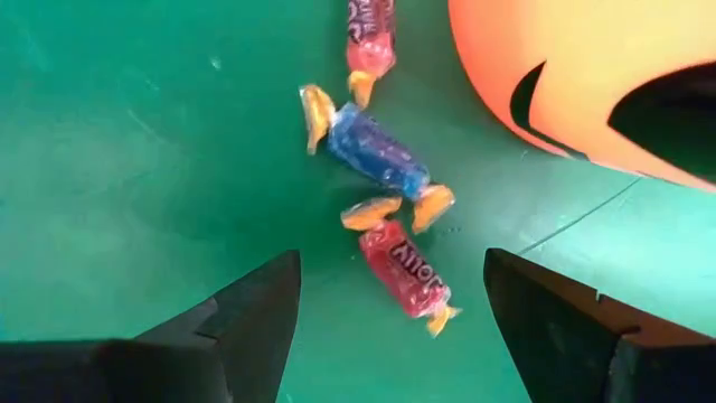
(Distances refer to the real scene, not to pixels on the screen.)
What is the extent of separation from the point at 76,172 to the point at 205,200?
37 millimetres

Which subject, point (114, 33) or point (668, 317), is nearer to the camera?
point (114, 33)

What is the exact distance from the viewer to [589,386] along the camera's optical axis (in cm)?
6.5

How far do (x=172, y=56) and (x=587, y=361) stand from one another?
4.98 inches

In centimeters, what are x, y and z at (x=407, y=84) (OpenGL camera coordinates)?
(1.4, 3.8, -11.7)

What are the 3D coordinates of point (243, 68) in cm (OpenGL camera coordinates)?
(-3.7, 4.0, -10.9)

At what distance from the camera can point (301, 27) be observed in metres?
0.109

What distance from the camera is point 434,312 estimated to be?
12.7 cm

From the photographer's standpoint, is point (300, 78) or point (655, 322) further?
point (300, 78)

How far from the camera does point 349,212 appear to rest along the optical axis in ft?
0.378

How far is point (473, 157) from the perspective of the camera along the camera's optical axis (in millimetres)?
124

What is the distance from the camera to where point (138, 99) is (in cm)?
10.5

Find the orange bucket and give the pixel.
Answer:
(593, 78)

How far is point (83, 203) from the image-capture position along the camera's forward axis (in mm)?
107

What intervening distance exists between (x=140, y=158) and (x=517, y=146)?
0.122 meters

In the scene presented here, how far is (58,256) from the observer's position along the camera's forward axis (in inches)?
4.28

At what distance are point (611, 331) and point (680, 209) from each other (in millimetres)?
117

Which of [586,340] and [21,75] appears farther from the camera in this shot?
[21,75]
